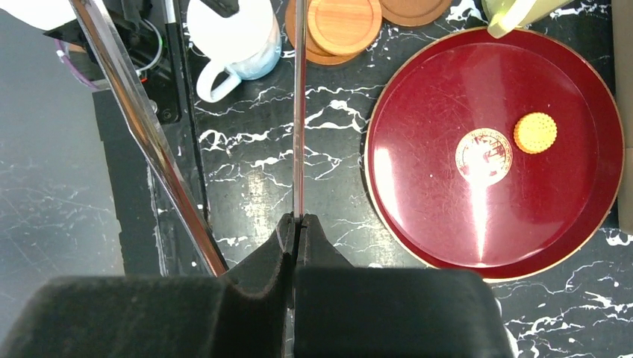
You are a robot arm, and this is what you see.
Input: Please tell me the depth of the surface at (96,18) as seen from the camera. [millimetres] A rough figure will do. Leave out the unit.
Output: 117
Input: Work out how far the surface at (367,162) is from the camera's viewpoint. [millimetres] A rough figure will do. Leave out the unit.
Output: 386
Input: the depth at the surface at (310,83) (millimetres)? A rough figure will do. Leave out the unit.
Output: 410
